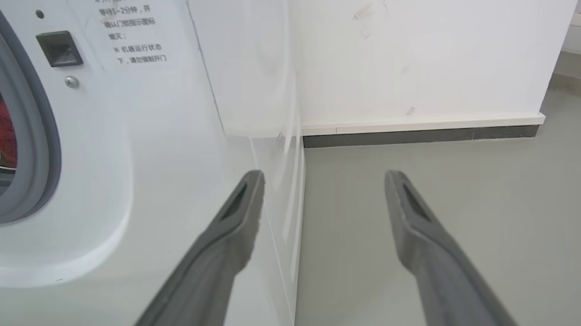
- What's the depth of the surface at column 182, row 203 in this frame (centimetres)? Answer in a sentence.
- It's 26.5 cm away.
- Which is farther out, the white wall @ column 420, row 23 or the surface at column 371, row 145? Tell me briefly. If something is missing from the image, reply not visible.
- The surface at column 371, row 145.
